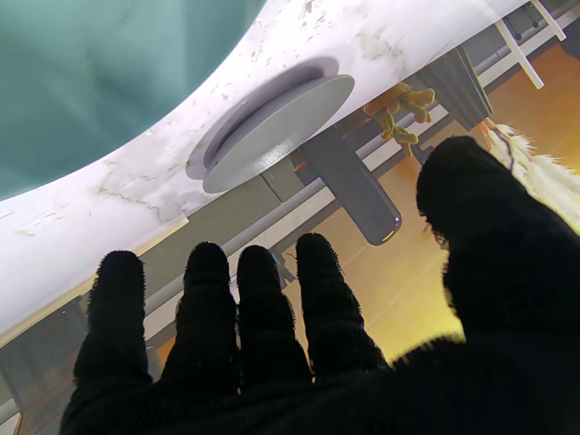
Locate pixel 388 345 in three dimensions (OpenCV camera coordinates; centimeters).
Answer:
(15.8, 20.8, 55.2)

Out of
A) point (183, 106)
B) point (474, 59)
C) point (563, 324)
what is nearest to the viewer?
point (563, 324)

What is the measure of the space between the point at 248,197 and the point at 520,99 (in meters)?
0.635

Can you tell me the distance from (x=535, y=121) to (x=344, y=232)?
1.686 ft

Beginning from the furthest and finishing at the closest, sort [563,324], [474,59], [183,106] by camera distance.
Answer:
[474,59] → [183,106] → [563,324]

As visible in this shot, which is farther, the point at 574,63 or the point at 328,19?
the point at 574,63

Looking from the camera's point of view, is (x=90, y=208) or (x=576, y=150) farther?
(x=576, y=150)

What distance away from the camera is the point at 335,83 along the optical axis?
0.305m

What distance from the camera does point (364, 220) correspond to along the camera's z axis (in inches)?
23.02

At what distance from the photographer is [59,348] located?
1.331 ft

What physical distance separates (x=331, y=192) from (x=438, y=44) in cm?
27.1

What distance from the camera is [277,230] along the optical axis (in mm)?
534

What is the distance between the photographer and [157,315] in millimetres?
449

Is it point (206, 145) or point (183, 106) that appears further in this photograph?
point (206, 145)

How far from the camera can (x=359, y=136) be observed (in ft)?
2.030

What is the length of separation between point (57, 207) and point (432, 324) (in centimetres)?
57.3

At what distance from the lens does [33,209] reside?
0.612 feet

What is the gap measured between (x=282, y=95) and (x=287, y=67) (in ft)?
0.102

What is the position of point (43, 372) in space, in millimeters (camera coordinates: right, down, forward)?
(-316, 199, 395)

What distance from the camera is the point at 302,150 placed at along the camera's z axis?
0.576 meters

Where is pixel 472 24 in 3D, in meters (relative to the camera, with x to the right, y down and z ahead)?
(0.279, -0.297, 0.528)

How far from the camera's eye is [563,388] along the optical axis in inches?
1.93

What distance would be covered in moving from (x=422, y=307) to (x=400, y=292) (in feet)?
0.150
